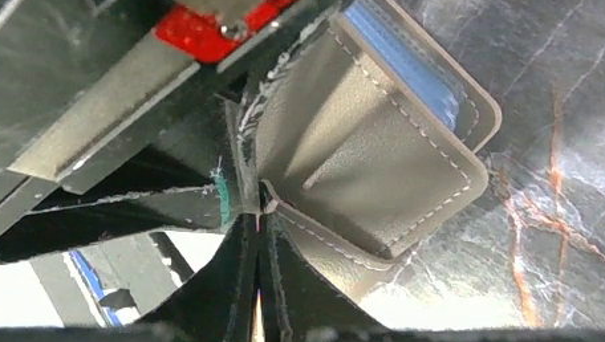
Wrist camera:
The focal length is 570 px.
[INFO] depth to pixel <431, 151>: 12.4 centimetres
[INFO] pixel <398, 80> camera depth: 12.4 centimetres
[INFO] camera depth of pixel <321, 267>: 15.1 centimetres
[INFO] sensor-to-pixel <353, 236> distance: 14.2 centimetres
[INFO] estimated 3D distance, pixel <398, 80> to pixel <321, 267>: 5.4 centimetres
